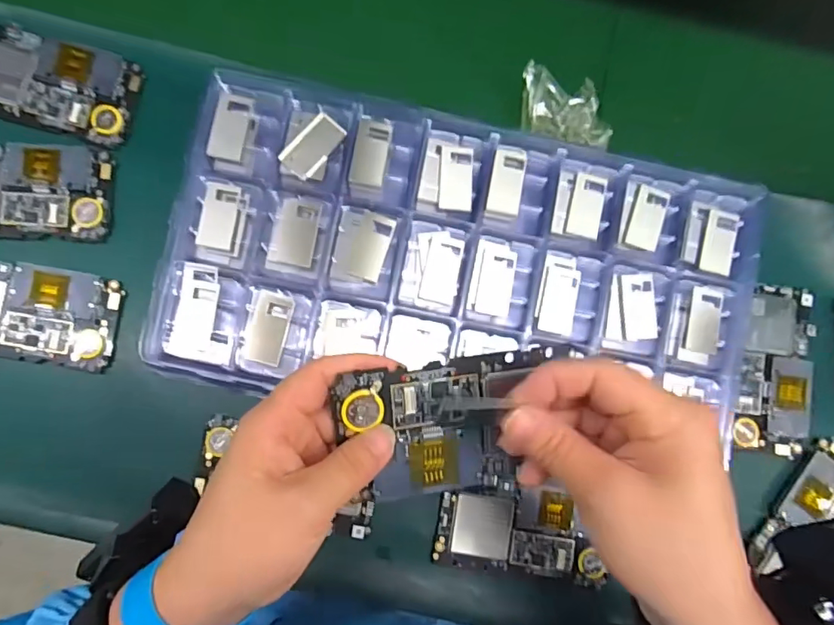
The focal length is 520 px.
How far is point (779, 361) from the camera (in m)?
0.376
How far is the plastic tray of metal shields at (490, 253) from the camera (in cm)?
34.5
